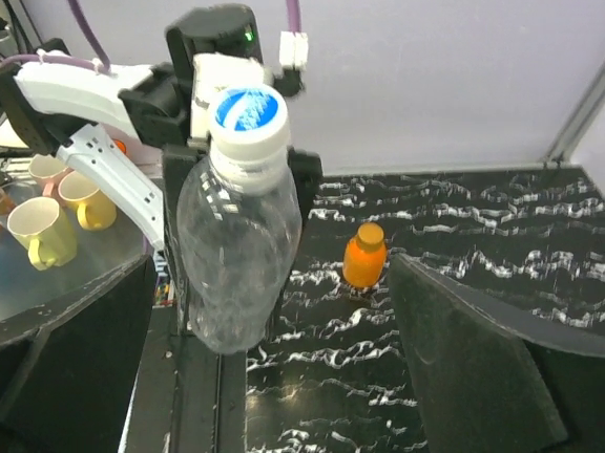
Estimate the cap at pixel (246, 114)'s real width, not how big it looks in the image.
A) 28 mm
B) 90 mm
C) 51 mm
A) 28 mm
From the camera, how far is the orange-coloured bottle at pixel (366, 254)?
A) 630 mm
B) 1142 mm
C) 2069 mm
A) 630 mm
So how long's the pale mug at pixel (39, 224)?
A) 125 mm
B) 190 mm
A) 125 mm
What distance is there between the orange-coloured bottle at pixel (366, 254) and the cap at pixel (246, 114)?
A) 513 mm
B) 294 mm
A) 513 mm
